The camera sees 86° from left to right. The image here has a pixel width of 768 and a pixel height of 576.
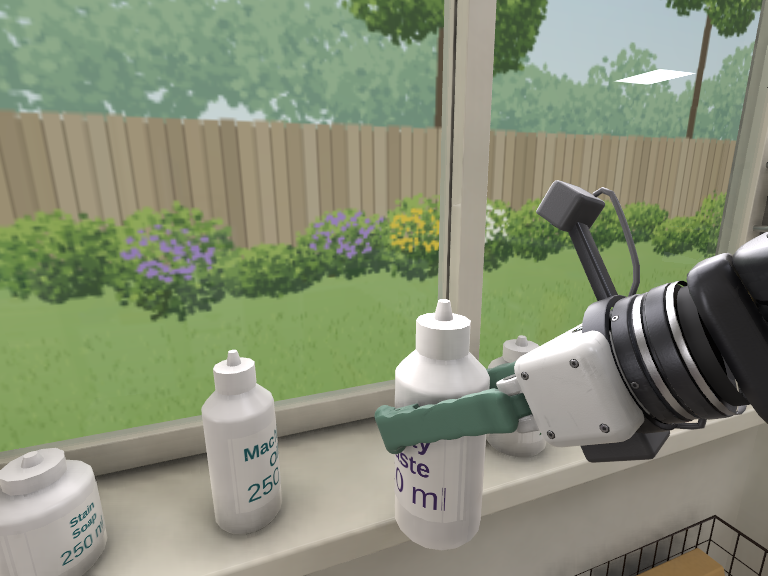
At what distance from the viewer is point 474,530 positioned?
0.325m

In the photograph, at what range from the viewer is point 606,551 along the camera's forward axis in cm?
65.3

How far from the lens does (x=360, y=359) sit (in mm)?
1266

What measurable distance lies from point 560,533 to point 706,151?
5.410 feet

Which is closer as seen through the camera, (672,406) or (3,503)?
(672,406)

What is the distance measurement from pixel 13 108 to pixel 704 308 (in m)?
1.186

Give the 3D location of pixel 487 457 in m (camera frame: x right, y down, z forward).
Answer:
(0.115, 0.188, 0.460)

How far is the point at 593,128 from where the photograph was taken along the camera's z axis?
54.32 inches

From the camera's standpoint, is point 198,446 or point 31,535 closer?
point 31,535

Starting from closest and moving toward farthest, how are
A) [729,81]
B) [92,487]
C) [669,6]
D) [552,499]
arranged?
[92,487] → [552,499] → [669,6] → [729,81]

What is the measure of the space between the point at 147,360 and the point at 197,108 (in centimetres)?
63.1

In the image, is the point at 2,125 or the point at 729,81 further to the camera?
the point at 729,81

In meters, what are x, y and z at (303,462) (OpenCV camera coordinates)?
(-0.088, 0.192, 0.455)

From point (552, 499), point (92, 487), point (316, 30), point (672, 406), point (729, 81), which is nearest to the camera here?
point (672, 406)

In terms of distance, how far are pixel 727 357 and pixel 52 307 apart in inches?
47.12

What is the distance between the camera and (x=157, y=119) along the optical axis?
944 millimetres

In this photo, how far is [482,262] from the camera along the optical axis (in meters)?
0.508

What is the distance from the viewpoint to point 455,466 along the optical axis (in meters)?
0.298

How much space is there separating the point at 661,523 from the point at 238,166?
1.126m

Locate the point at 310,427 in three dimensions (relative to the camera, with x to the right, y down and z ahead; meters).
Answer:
(-0.090, 0.171, 0.507)

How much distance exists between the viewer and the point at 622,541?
662mm

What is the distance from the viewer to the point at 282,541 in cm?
35.5

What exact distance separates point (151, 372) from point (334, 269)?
1.773 feet
